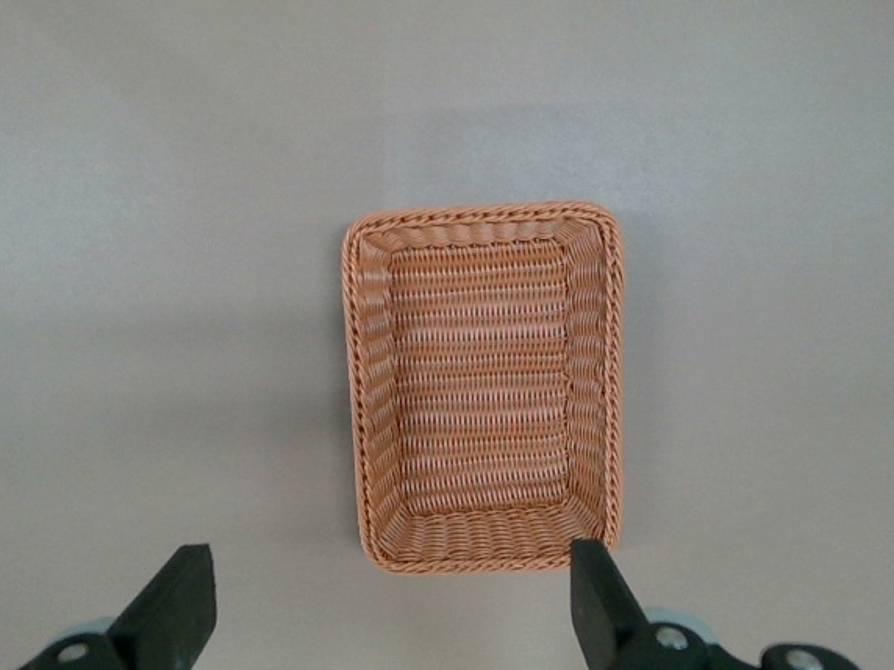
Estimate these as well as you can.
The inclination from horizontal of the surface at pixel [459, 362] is 1 degree.
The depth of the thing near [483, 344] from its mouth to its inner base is 6.2 centimetres.
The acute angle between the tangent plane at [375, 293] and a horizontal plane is 64 degrees.
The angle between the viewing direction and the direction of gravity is 9 degrees.
